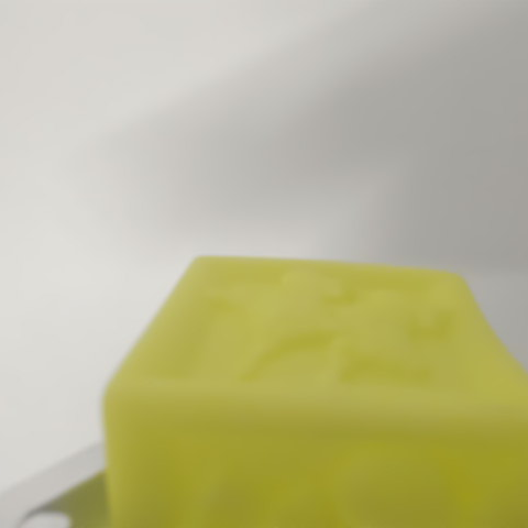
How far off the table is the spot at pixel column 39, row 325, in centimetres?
0.0
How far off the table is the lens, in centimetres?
18.8
